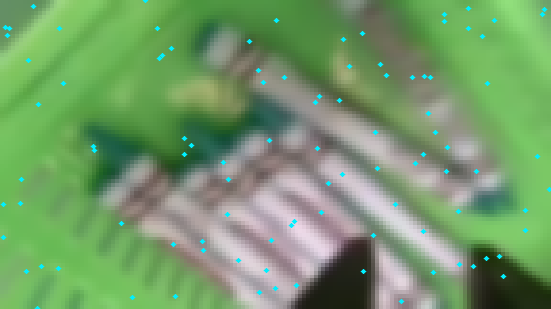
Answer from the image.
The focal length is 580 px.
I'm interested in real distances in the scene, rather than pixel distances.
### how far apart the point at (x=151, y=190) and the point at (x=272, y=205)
Roughly 1.3 inches.

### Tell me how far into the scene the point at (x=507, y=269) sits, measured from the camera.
Roughly 3.4 inches.

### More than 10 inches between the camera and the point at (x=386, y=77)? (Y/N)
N.

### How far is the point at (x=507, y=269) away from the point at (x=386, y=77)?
Roughly 3.0 inches.

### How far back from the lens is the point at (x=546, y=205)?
Roughly 6.2 inches.

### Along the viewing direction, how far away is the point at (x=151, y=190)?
Roughly 6.6 inches.

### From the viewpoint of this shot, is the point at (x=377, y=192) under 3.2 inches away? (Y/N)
N.

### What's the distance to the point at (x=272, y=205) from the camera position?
Roughly 6.6 inches.

